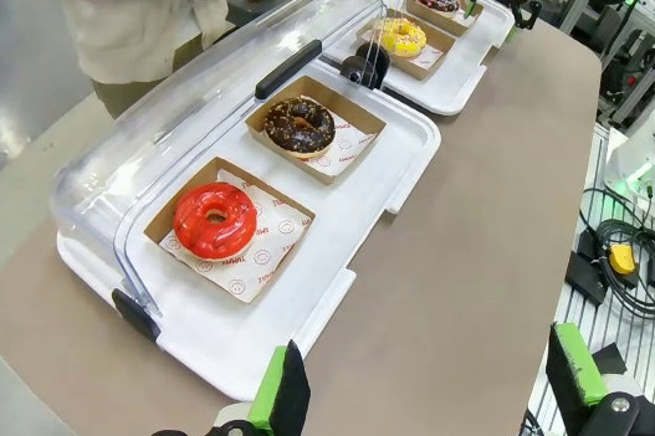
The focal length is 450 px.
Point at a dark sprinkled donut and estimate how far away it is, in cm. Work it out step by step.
Location: (300, 124)
Endpoints: (273, 107), (330, 145)
Apparent span = sqrt((330 - 273)**2 + (145 - 107)**2) = 69 px
Real span ~ 9.0 cm
Depth = focal length * real span / apparent span = 450 * 9.0 / 69 = 58.7 cm
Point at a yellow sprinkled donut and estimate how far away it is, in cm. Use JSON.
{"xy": [404, 40], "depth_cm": 72.6}
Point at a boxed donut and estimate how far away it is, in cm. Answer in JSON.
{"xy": [357, 129], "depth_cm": 61.4}
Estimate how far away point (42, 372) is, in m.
0.341
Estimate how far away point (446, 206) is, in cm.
59.5
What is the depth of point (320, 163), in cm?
56.1
